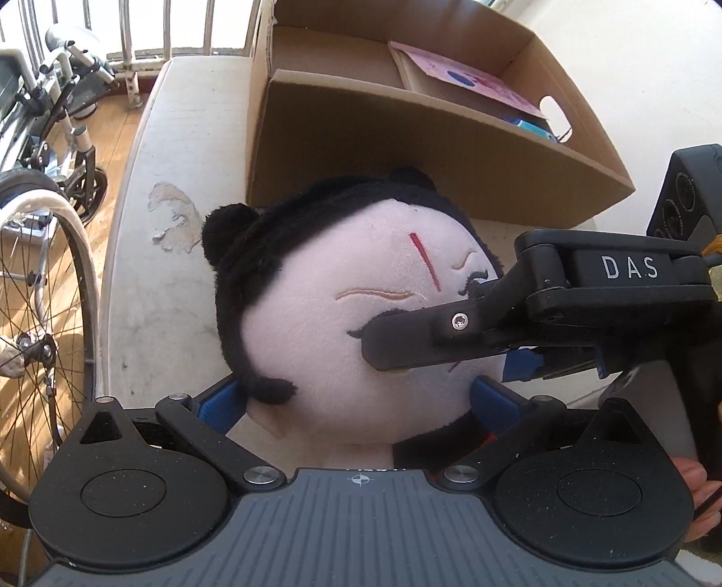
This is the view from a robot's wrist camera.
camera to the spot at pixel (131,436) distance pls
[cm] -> Approximately 6.4 cm.
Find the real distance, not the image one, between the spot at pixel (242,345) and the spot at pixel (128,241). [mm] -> Approximately 130 mm.
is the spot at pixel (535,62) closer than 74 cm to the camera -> Yes.
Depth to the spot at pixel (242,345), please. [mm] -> Approximately 117 mm.
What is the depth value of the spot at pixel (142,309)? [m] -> Approximately 0.164 m.
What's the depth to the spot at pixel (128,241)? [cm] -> Approximately 17.1 cm.
